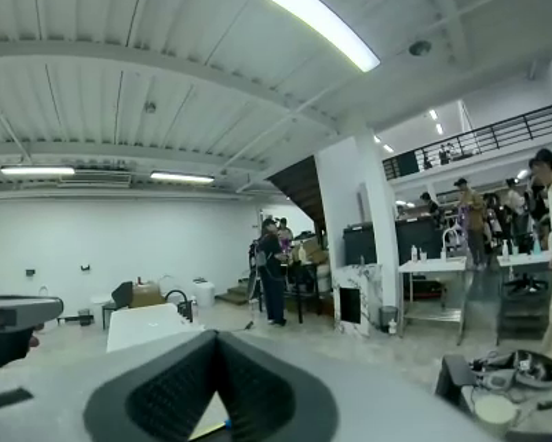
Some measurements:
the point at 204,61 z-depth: 160.0 centimeters.
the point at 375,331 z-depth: 240.6 centimeters.
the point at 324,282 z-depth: 349.5 centimeters.
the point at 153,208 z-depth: 402.7 centimeters.
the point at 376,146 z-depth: 282.6 centimeters.
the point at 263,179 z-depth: 436.8 centimeters.
